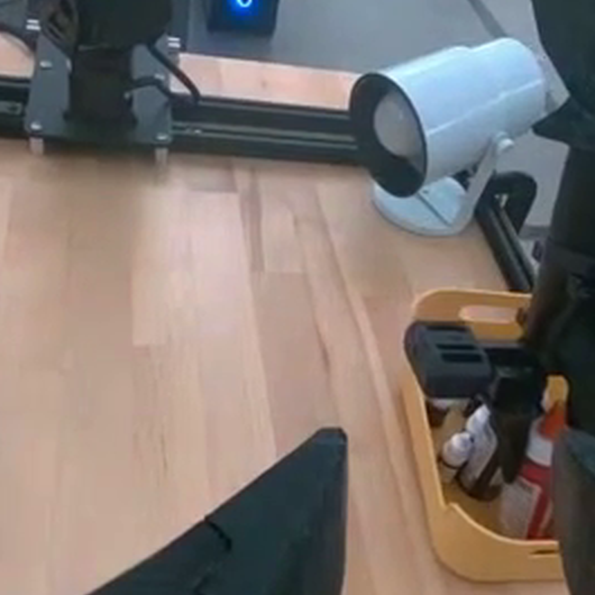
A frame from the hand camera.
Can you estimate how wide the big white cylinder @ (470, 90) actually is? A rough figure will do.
95 mm

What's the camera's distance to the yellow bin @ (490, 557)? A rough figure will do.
432 mm

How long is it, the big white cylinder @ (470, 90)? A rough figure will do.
175 mm

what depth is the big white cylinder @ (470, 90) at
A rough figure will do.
618 mm

